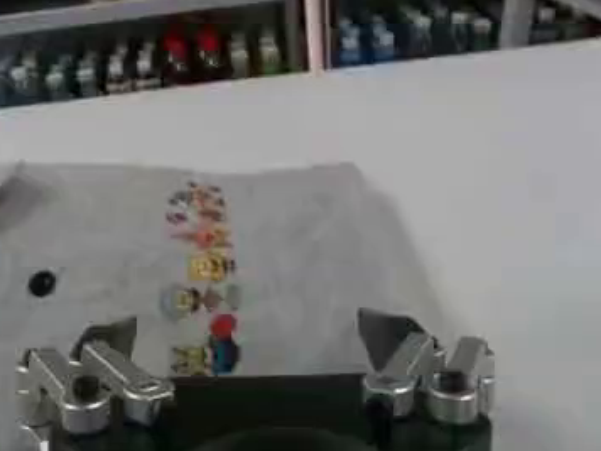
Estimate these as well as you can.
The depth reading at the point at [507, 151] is 391 mm.
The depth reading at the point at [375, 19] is 1369 mm.
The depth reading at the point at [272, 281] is 292 mm.
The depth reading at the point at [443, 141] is 408 mm.
